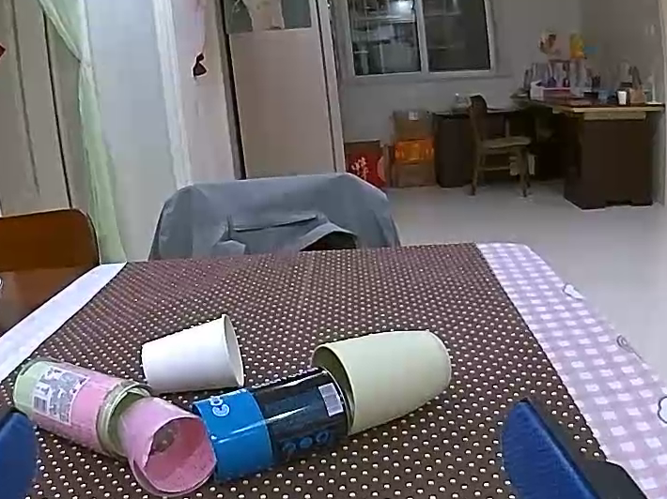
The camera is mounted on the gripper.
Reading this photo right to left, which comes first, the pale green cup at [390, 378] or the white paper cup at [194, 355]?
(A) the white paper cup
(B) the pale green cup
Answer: B
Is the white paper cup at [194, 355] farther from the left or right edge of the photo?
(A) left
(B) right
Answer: B
